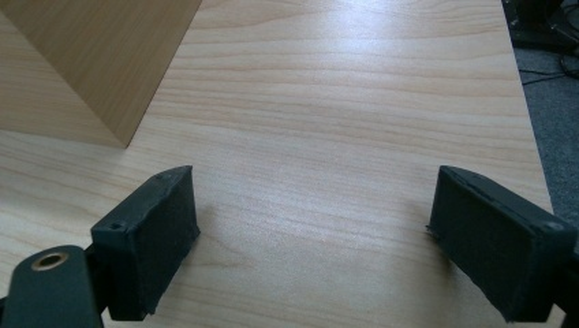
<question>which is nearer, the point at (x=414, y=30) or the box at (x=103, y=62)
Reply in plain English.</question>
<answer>That would be the box at (x=103, y=62).</answer>
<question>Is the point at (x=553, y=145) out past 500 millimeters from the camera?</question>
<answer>Yes.</answer>
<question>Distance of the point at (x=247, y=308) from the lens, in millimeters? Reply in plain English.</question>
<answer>Approximately 89 millimeters.</answer>
